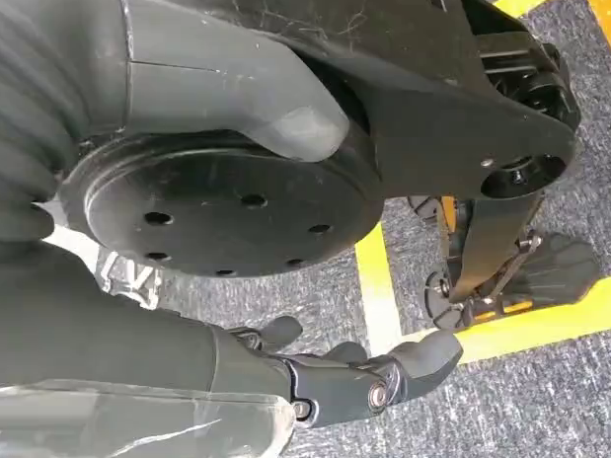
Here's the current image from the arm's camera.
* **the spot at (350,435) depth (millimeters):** 717
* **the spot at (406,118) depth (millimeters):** 184
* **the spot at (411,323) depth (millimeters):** 705
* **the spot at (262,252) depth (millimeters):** 183
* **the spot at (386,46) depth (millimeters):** 165
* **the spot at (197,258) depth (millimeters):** 183
